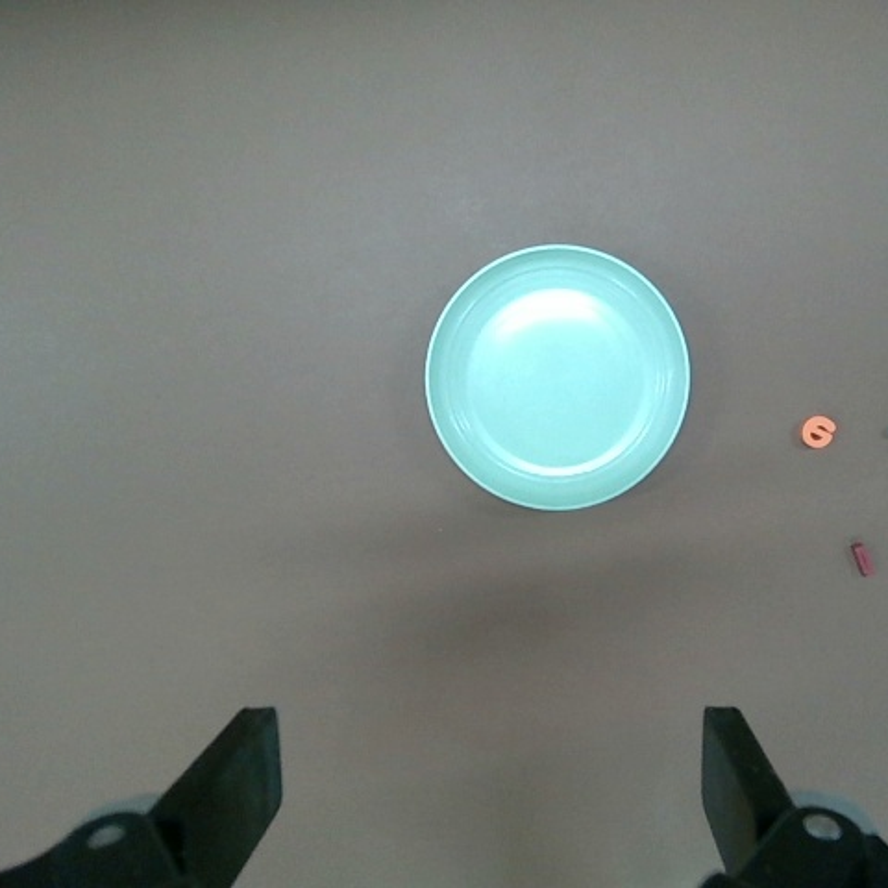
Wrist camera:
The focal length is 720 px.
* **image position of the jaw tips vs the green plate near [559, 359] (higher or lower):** lower
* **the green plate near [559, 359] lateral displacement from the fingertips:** 1.0 inches right
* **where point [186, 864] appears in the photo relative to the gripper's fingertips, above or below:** below
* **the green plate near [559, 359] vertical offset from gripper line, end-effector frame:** 3.9 inches up
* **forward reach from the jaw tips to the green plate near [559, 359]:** 15.7 inches
